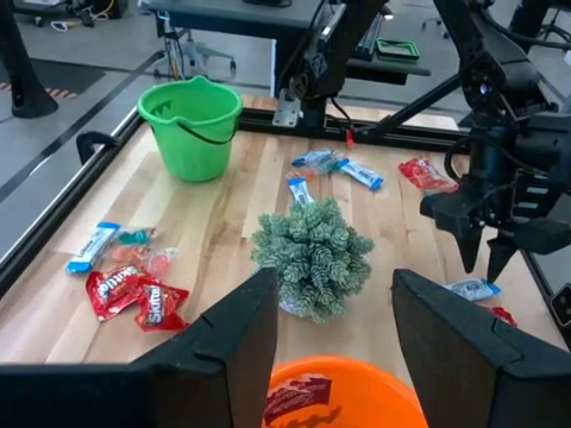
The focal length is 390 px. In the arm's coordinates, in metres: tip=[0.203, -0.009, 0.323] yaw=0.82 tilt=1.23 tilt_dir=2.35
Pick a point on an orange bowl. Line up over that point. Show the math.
Orange bowl: at (331, 391)
Where the gripper would land: below the image
Gap right in the image ≈ 0.038 m
Gap up in the image ≈ 0.084 m
Image right, in the arm's axes = (cos(yaw), sin(yaw)) = (cos(0.82), sin(0.82)) = (0.682, 0.731)
Image up, in the arm's axes = (-sin(yaw), cos(yaw)) = (-0.731, 0.682)
Move = gap right × image right + gap up × image up = 0.038 × (0.682, 0.731) + 0.084 × (-0.731, 0.682) = (-0.035, 0.085) m
New position = tip + move = (0.203, -0.009) + (-0.035, 0.085) = (0.168, 0.076) m
Distance to move = √((-0.035)² + 0.085²) = 0.092 m
Already lined up (within 0.02 m)? 0.092 ≥ 0.02, so no
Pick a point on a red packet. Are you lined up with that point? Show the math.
Red packet: at (162, 297)
Where the gripper would land: below the image
Gap right in the image ≈ -0.151 m
Gap up in the image ≈ 0.225 m
Image right, in the arm's axes = (cos(yaw), sin(yaw)) = (cos(0.82), sin(0.82)) = (0.682, 0.731)
Image up, in the arm's axes = (-sin(yaw), cos(yaw)) = (-0.731, 0.682)
Move = gap right × image right + gap up × image up = -0.151 × (0.682, 0.731) + 0.225 × (-0.731, 0.682) = (-0.267, 0.043) m
New position = tip + move = (0.203, -0.009) + (-0.267, 0.043) = (-0.064, 0.034) m
Distance to move = √((-0.267)² + 0.043²) = 0.270 m
Lined up (within 0.02 m)? 0.270 ≥ 0.02, so no
